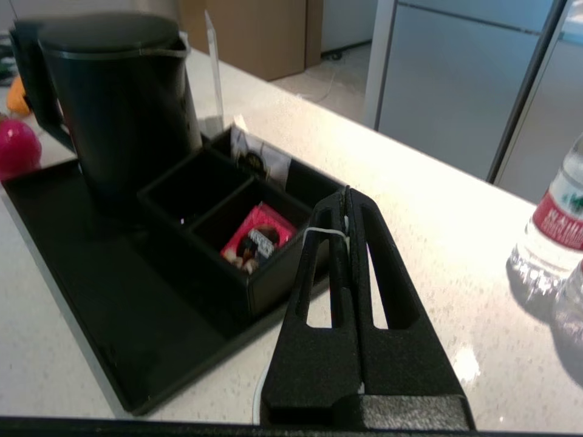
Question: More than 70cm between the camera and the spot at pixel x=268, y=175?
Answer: Nope

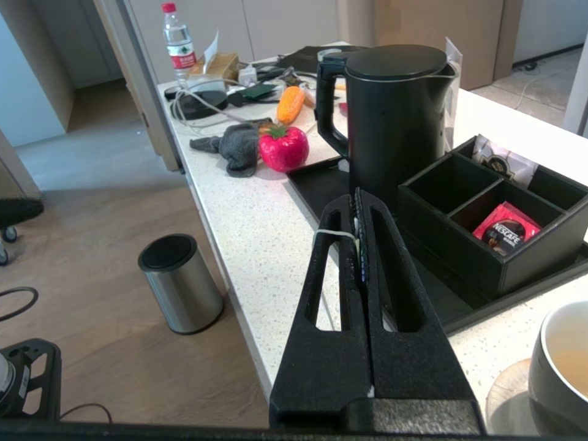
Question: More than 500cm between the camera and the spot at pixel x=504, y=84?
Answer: Nope

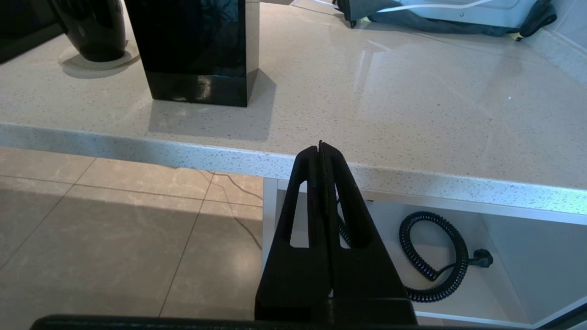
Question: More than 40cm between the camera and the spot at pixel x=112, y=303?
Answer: Yep

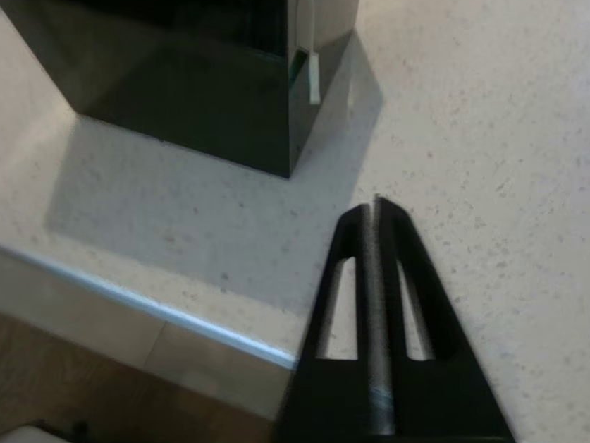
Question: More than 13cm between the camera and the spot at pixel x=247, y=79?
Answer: Yep

